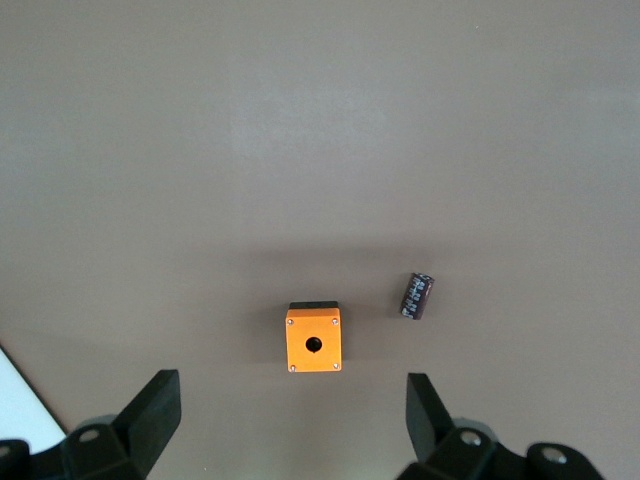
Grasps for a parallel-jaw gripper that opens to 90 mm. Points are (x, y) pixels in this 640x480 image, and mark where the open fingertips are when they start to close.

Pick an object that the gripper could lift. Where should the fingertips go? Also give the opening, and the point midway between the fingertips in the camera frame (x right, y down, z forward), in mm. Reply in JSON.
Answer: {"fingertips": [[282, 336], [346, 334]], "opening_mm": 90, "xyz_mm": [-11, 131, 540]}

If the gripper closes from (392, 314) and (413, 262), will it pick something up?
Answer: No

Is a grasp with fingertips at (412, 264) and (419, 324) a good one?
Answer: Yes

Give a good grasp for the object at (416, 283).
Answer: [[400, 288], [430, 299]]

